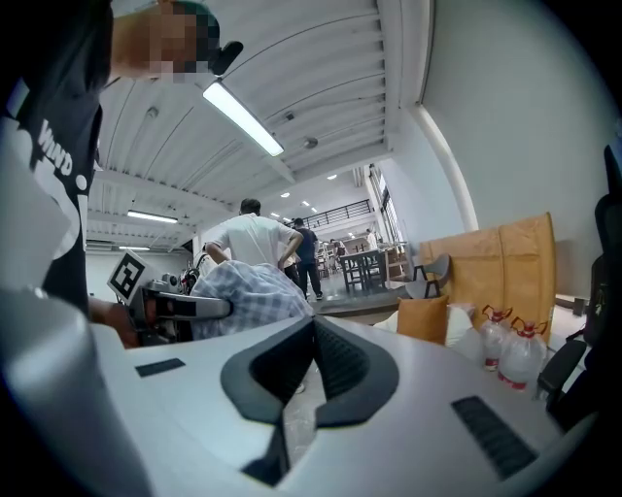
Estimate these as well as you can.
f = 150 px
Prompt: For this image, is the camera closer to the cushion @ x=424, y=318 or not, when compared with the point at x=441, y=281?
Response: Yes

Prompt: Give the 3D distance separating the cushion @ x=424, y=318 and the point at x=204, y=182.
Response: About 3437 millimeters, straight-line.

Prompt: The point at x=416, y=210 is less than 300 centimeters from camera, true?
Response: Yes

